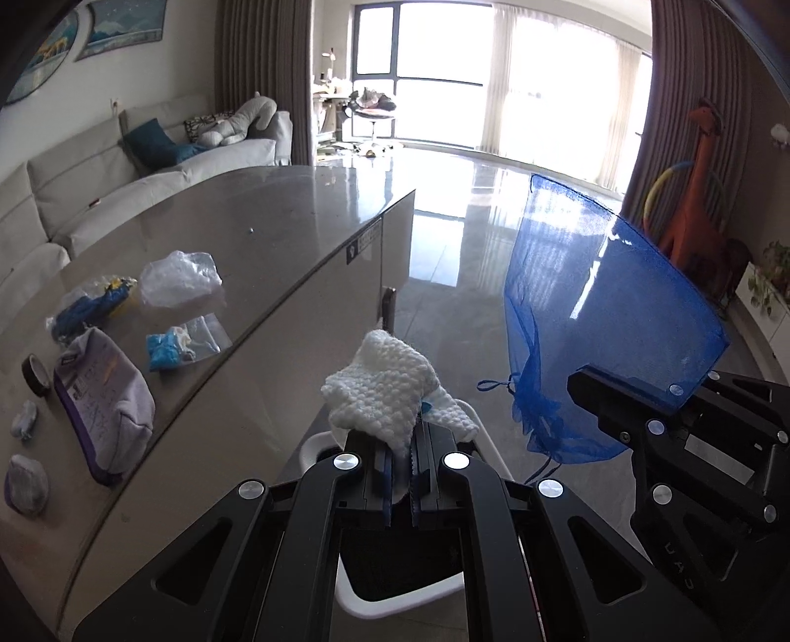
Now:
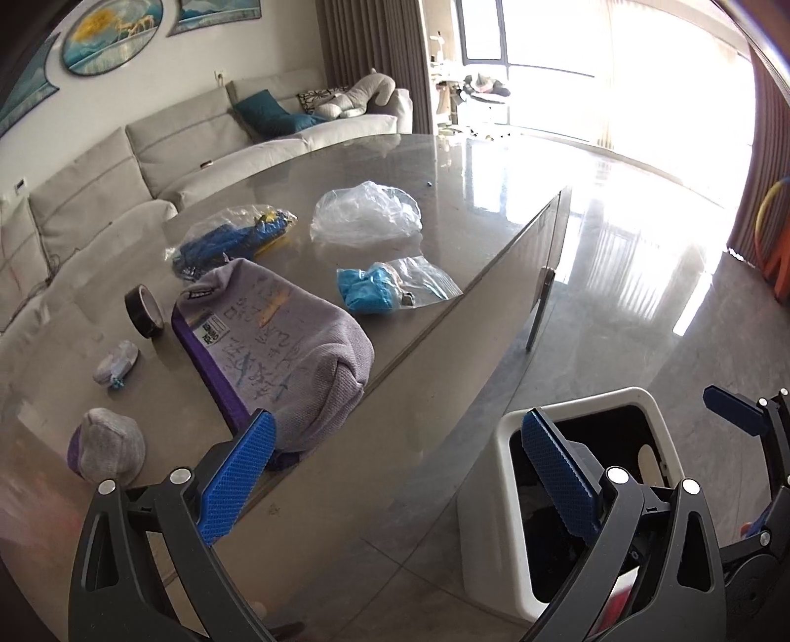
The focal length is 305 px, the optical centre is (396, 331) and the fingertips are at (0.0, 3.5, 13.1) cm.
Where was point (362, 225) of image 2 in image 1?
[171, 291]
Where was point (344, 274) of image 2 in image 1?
[151, 339]
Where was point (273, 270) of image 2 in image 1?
[112, 337]
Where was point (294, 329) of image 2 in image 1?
[117, 387]
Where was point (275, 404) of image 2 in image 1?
[104, 440]
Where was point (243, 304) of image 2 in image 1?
[95, 367]
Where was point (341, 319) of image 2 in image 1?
[134, 381]
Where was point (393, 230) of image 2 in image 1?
[195, 292]
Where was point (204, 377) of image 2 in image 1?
[74, 426]
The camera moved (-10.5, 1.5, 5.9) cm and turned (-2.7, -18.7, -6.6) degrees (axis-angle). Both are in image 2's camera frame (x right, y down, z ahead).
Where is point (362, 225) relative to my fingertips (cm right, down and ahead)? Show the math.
Match in image 1: (171, 291)
Lens distortion: too large to triangulate
Estimated depth: about 24.8 cm
Right of the camera: about -2.9 cm
Down from the camera: about -9.1 cm
From the fingertips = (right, down, depth) - fingertips = (-2.9, -9.1, 24.8) - (0.0, 3.5, 13.1) = (-2.9, -12.6, 11.7) cm
Is that point where the fingertips would close? no
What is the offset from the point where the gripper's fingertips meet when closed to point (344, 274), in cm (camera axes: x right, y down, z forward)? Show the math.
Match in image 1: (151, 339)
Lens distortion: too large to triangulate
Estimated depth: about 21.0 cm
Right of the camera = (x - centre x) * depth / focal length = (344 - 396) * 21.0 / 305 = -3.6 cm
Down from the camera = (y - centre y) * depth / focal length = (274 - 331) * 21.0 / 305 = -3.9 cm
From the fingertips = (right, down, depth) - fingertips = (-3.6, -3.9, 21.0) - (0.0, 3.5, 13.1) = (-3.6, -7.4, 7.9) cm
Is that point where the fingertips would close? no
